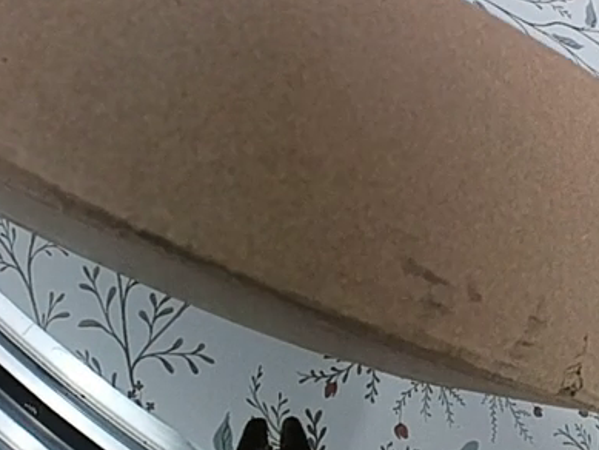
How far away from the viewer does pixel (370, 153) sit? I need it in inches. Somewhere near 2.6 inches.
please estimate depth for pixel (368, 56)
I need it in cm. Roughly 7.0 centimetres from the viewpoint.
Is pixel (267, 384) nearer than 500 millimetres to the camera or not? Yes
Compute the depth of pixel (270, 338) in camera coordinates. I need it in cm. Approximately 24.4 centimetres.
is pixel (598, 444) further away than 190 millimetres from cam Yes
